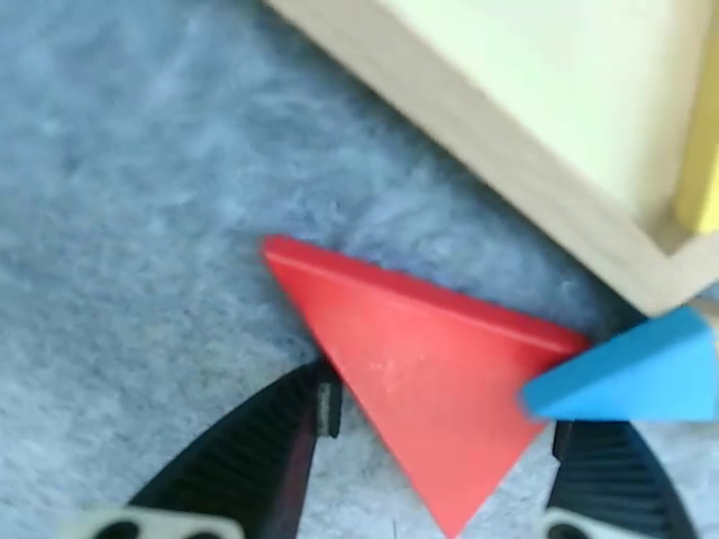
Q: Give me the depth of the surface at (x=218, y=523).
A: 2.8 in from the camera.
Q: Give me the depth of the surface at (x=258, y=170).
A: 3.5 in from the camera.
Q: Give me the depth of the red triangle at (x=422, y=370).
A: 4.0 in from the camera.
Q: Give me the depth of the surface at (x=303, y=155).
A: 3.5 in from the camera.
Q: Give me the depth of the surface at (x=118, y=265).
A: 4.1 in from the camera.
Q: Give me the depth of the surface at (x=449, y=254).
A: 3.8 in from the camera.
